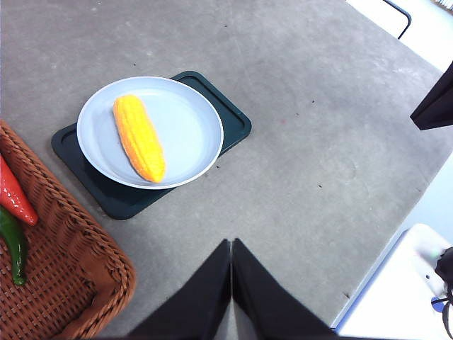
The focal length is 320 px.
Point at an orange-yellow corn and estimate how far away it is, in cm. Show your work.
Location: (139, 137)
Edges: (122, 146), (156, 133)
Size in pixels = √((156 − 122)² + (146 − 133)²) = 36 px
Physical size ≈ 5.0 cm
Depth = focal length × physical size / size in pixels = 320 × 5.0 / 36 = 44.4 cm
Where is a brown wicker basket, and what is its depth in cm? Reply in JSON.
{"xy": [64, 269], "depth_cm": 35.8}
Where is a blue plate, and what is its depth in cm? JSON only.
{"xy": [187, 134], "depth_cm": 50.6}
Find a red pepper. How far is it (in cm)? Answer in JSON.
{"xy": [13, 195], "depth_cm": 36.0}
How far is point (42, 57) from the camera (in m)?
0.529
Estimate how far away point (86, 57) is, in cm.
55.1
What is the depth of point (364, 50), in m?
0.765
